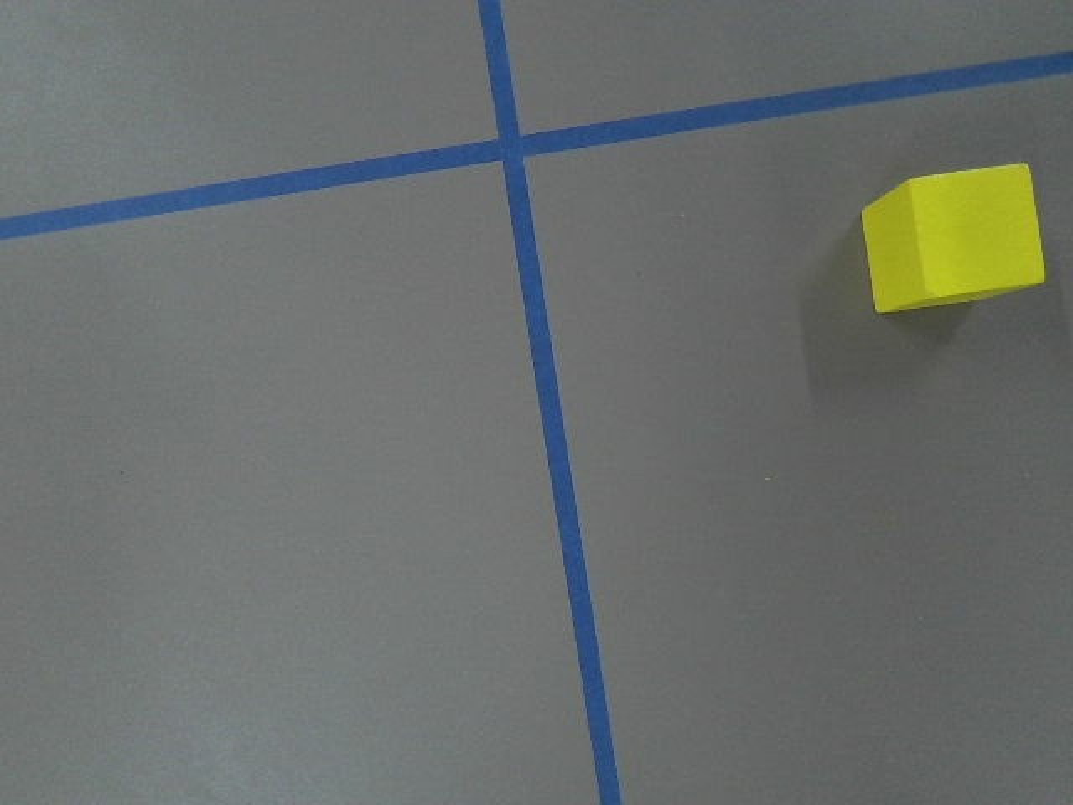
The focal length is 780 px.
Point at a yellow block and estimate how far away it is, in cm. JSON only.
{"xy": [951, 238], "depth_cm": 31.5}
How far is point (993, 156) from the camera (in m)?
0.37
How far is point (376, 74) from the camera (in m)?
0.37
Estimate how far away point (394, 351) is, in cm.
37.2
